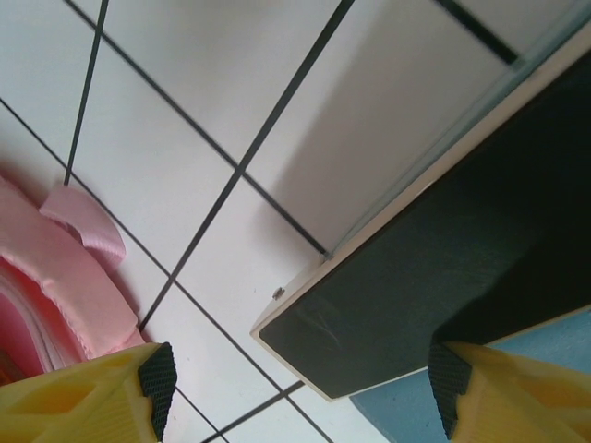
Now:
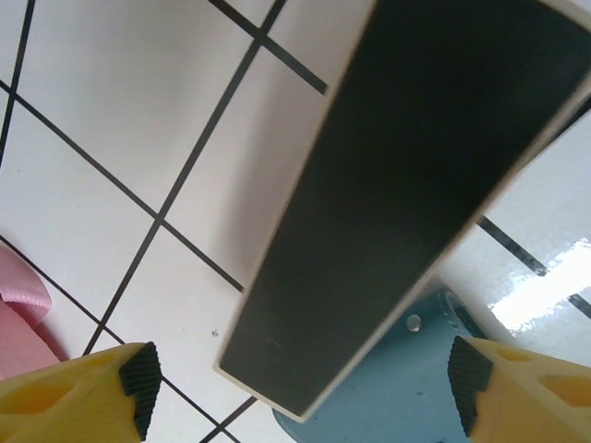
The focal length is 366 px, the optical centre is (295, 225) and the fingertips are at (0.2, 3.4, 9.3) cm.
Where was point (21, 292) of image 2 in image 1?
[99, 238]
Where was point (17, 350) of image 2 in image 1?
[94, 291]
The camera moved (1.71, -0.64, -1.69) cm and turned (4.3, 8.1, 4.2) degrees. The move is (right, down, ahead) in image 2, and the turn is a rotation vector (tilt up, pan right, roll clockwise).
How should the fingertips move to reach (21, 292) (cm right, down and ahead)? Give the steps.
Same point in image 1: (99, 238)
Lens distortion: small
With the camera's turn undone = (99, 238) rotated by (-4.3, -8.1, -4.2) degrees = (27, 286)
Parallax in x = 27 - 21 = 6 px, too small to triangulate
Estimated depth ~ 23.0 cm
Right of the camera ~ -17.4 cm
Down from the camera ~ 4.2 cm
Offset = (right, down, depth) - fingertips = (-17.4, 4.2, 23.0) - (0.2, 3.4, 9.3) = (-17.6, 0.8, 13.7) cm
Between the fingers? no
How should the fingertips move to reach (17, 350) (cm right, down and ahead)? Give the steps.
Same point in image 1: (94, 291)
Lens distortion: small
With the camera's turn undone = (94, 291) rotated by (-4.3, -8.1, -4.2) degrees = (23, 346)
Parallax in x = 23 - 17 = 6 px, too small to triangulate
Estimated depth ~ 22.7 cm
Right of the camera ~ -17.5 cm
Down from the camera ~ 7.8 cm
Offset = (right, down, depth) - fingertips = (-17.5, 7.8, 22.7) - (0.2, 3.4, 9.3) = (-17.7, 4.4, 13.4) cm
Between the fingers? no
